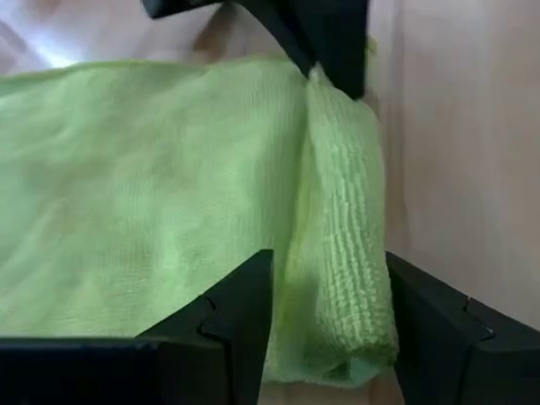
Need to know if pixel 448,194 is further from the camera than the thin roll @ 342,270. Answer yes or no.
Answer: Yes
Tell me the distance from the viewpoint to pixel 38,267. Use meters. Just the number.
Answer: 0.155
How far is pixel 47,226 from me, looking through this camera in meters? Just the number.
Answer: 0.163
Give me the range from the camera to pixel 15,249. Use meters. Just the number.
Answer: 0.162
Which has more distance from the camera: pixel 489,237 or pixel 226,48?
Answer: pixel 226,48
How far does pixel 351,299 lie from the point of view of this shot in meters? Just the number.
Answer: 0.091
